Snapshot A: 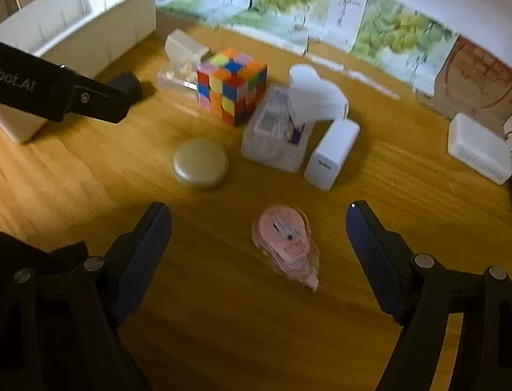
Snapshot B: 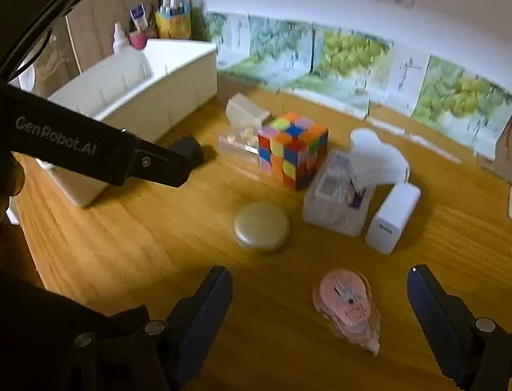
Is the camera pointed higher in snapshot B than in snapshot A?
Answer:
Yes
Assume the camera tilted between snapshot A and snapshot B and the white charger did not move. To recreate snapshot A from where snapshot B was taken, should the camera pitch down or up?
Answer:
Down
